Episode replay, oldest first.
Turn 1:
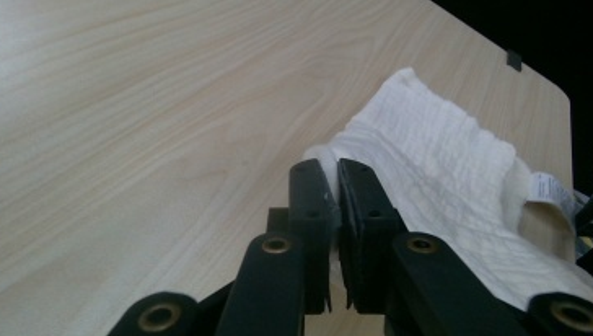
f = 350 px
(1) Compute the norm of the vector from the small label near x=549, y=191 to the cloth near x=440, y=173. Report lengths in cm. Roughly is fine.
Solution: 11 cm
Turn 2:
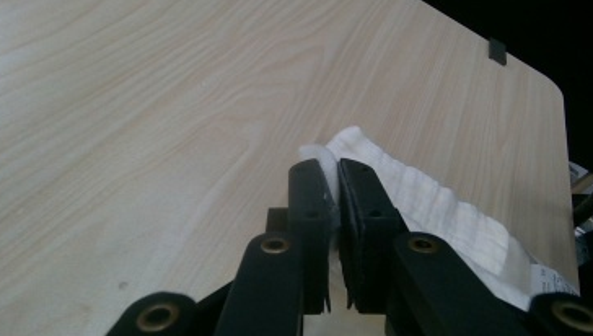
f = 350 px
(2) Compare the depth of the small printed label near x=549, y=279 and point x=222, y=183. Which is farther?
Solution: The small printed label near x=549, y=279
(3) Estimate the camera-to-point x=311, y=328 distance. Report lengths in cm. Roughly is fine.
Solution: 16 cm
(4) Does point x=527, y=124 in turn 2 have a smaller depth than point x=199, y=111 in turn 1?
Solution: No
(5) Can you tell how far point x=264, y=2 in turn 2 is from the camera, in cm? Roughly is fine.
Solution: 30 cm
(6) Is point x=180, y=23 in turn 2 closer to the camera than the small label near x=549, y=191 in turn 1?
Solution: Yes
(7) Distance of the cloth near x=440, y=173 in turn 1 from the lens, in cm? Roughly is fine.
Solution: 25 cm
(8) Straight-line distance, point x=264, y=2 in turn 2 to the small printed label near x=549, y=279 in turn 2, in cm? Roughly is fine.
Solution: 29 cm
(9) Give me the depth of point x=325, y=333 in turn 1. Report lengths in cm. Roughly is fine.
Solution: 17 cm
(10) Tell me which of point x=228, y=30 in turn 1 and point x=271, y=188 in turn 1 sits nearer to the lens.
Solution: Point x=271, y=188 in turn 1
